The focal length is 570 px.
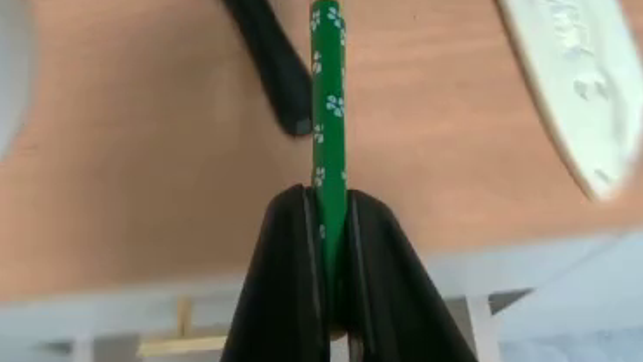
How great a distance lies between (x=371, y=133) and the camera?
0.263 m

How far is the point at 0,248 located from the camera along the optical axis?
9.48 inches

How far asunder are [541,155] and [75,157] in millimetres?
208

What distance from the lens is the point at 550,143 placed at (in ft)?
0.845

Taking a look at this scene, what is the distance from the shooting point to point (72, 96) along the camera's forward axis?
10.66 inches

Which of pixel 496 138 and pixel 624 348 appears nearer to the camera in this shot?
pixel 496 138

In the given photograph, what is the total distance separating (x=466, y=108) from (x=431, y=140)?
23mm

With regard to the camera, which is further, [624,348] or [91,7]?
[624,348]

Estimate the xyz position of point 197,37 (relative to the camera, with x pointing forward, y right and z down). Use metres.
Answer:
(0.287, -0.062, -0.071)

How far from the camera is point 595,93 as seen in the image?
259 mm

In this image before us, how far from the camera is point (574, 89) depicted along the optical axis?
0.258m

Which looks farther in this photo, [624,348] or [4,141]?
[624,348]

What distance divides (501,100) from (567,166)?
0.138ft

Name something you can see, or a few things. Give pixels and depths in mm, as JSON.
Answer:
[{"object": "white utensil", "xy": [565, 42], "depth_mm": 270}]

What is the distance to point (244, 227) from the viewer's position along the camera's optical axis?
0.801ft

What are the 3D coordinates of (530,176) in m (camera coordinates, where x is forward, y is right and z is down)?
(0.251, 0.090, -0.001)

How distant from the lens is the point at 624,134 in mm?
253

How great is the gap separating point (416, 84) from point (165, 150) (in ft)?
0.394
